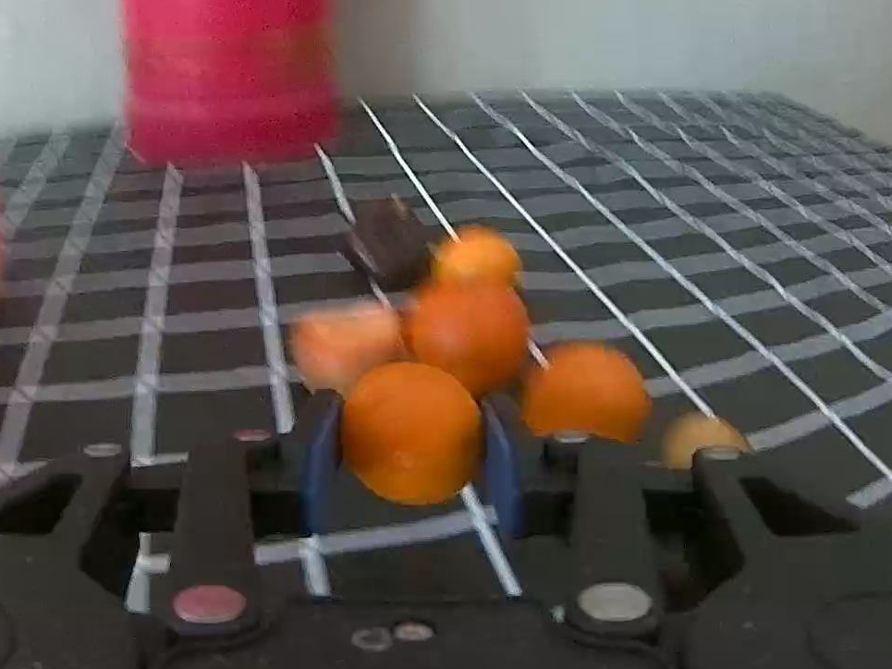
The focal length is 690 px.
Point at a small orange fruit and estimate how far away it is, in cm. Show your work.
Pixel: (470, 332)
Edges: (406, 338), (527, 338)
Size in pixels = 527 - 406 = 121 px
True size ~ 3.8 cm
Distance from the camera = focal length * true size / size in pixels = 690 * 3.8 / 121 = 21.7 cm
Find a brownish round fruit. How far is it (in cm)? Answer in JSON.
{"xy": [696, 431], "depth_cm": 17.2}
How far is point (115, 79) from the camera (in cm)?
48.8
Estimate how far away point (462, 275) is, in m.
0.252
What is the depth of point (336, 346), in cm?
20.8
